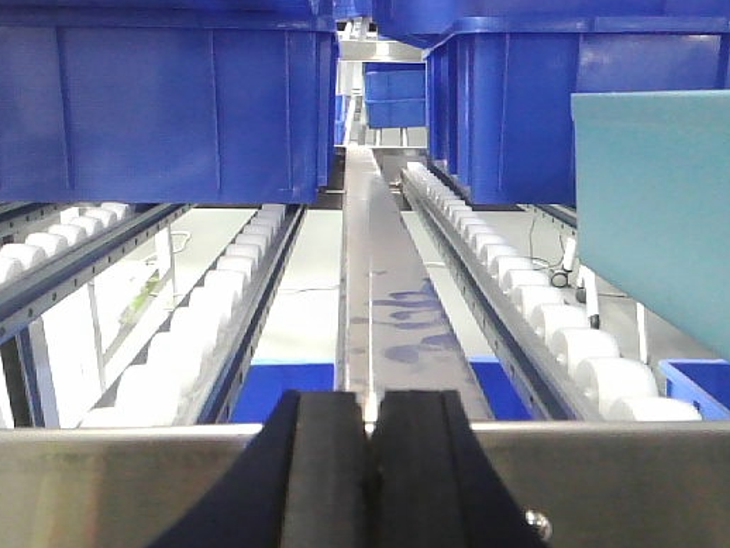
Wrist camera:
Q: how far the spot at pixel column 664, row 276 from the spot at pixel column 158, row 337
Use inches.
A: 9.4 inches
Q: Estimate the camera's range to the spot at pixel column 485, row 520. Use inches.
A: 3.2 inches
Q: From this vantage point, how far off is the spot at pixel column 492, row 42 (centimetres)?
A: 60.2 centimetres
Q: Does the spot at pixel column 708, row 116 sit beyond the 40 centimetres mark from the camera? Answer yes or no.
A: no
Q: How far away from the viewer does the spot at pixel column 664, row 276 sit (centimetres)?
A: 34.2 centimetres
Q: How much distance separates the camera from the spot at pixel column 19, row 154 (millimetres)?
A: 599 millimetres
